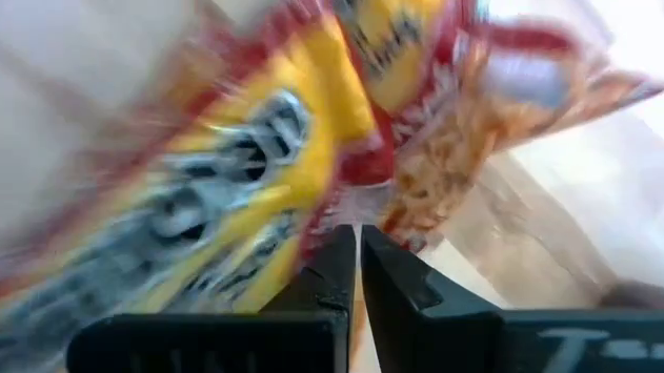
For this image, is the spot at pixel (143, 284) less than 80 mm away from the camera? no
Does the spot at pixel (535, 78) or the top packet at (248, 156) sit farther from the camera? the top packet at (248, 156)
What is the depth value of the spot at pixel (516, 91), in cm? around 9.3 cm
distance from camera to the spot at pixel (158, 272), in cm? around 13.1 cm
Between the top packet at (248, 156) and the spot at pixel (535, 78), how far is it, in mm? around 95 mm
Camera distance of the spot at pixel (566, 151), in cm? around 18.3 cm
